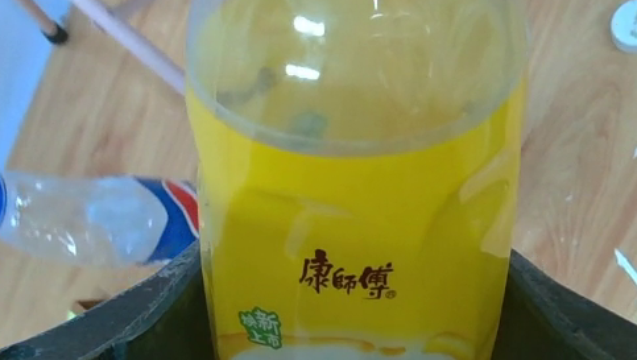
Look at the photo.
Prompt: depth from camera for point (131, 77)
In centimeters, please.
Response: around 55.6 cm

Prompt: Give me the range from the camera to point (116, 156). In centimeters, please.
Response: around 55.0 cm

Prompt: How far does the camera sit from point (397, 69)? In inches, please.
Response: around 3.1 in

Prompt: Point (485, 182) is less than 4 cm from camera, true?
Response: no

